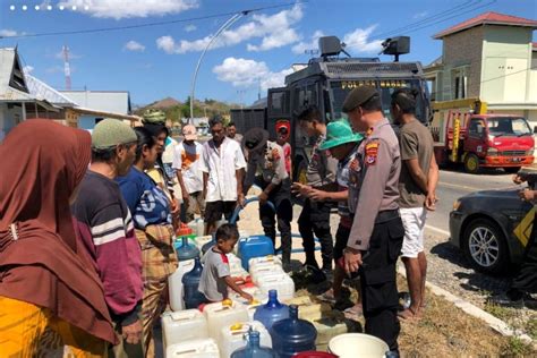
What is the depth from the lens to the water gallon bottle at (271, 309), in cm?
310.0
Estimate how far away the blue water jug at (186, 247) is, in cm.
471.5
